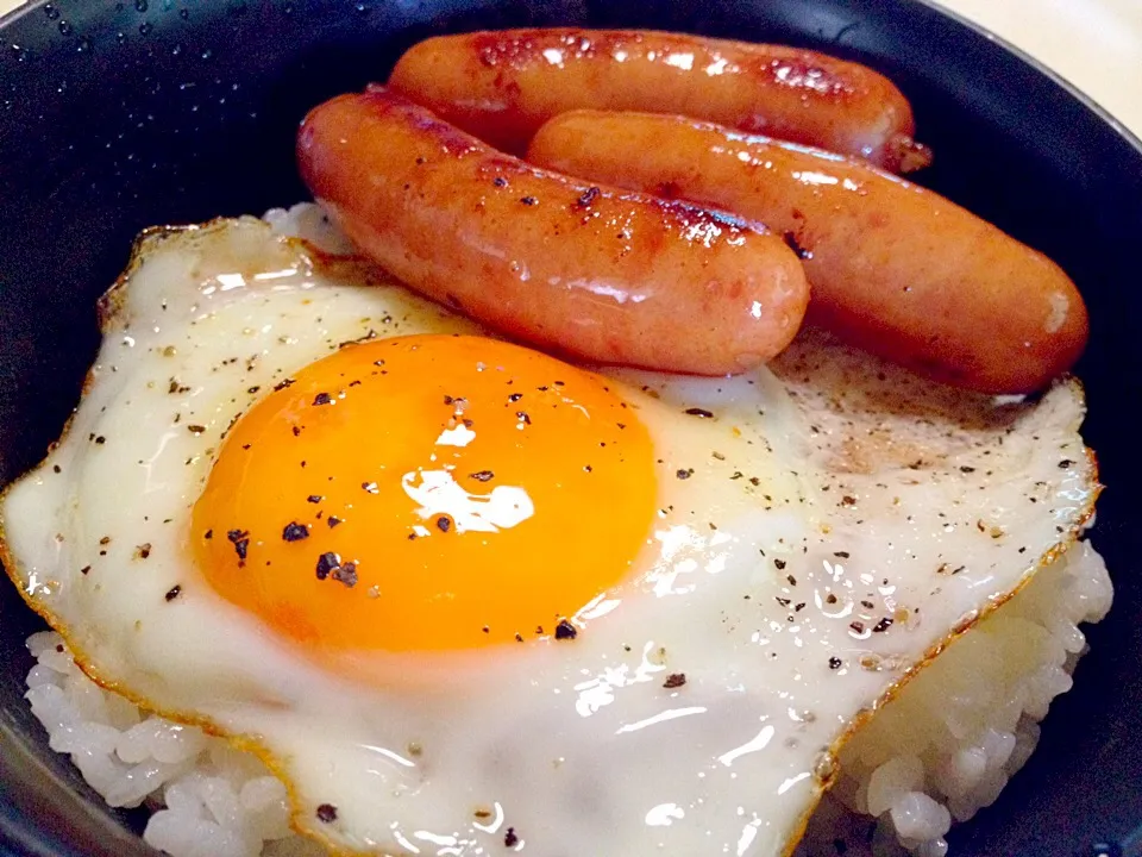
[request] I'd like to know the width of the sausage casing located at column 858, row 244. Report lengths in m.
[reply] Maybe 0.017 metres.
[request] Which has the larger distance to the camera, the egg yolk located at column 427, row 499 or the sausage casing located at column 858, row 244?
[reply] The sausage casing is further.
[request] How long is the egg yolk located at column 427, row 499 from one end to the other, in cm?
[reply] 4.4 centimetres, roughly.
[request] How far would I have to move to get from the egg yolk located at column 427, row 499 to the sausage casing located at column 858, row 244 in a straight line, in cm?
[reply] They're about 5.6 centimetres apart.
